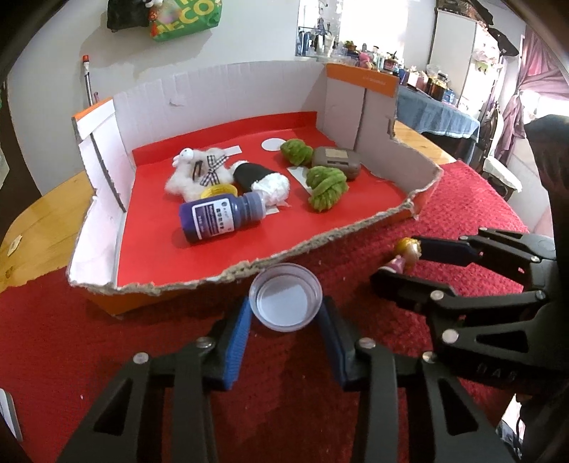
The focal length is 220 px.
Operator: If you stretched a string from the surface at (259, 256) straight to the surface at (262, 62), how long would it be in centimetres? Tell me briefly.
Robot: roughly 23.6 cm
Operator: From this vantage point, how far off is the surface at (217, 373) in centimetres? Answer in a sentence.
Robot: I'd estimate 6.5 cm.
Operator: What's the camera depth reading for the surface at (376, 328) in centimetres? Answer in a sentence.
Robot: I'd estimate 11.8 cm.
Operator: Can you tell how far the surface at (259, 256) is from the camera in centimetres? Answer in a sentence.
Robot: The surface at (259, 256) sits about 13.9 cm away.
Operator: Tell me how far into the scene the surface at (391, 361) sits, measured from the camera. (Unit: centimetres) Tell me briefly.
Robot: Roughly 6.4 cm.
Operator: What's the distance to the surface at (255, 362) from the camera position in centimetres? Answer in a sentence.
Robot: The surface at (255, 362) sits about 10.4 cm away.
